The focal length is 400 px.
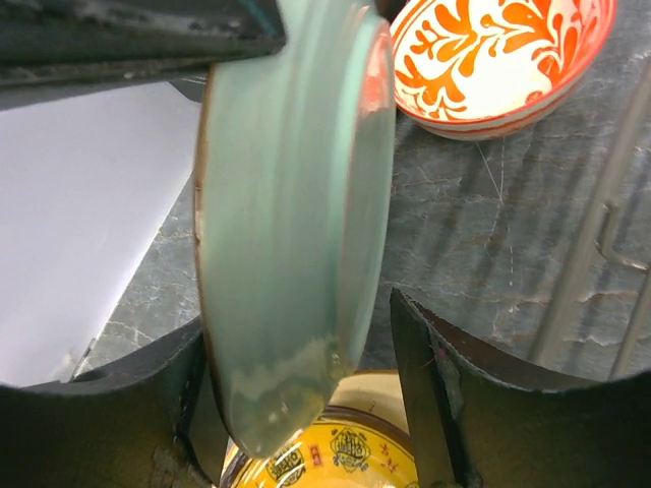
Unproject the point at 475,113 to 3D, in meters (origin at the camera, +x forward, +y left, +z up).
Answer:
(0.244, -0.094, 0.081)

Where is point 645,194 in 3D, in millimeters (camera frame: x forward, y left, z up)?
(199, -163, 26)

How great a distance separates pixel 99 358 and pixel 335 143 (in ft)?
1.174

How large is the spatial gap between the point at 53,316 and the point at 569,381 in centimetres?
45.5

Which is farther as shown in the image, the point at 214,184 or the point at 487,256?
the point at 487,256

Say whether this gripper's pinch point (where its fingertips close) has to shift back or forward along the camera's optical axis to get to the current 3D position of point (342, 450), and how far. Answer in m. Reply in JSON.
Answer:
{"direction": "forward", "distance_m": 0.058}

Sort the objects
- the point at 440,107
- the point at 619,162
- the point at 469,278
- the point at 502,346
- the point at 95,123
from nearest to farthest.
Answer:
the point at 619,162
the point at 502,346
the point at 469,278
the point at 440,107
the point at 95,123

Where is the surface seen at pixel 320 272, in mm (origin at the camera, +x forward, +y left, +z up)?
(82, 1, -6)

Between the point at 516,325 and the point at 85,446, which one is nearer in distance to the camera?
the point at 85,446

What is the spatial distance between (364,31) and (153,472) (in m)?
0.099

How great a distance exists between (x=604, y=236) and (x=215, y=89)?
8.23 inches

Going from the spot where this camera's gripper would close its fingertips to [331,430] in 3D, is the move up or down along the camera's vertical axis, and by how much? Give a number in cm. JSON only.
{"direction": "down", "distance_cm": 7.8}

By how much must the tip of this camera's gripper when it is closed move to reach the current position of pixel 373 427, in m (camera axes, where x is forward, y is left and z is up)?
(0.050, -0.027, -0.071)

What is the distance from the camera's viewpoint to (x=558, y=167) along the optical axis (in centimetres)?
22.3

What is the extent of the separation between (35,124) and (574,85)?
1.287 feet

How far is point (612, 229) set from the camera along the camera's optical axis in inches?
7.87

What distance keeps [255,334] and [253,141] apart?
37 mm

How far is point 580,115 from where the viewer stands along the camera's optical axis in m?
0.228

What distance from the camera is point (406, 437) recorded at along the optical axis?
0.191 metres

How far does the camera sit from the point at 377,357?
0.234 meters

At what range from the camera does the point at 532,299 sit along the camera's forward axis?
206 mm

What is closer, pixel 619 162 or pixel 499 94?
pixel 619 162

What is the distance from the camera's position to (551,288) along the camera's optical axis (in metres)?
0.204

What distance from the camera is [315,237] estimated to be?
8.0cm

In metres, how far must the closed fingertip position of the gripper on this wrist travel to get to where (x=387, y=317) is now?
0.102

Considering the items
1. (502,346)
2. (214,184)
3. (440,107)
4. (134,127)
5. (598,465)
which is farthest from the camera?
(134,127)

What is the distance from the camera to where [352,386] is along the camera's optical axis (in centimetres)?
20.8
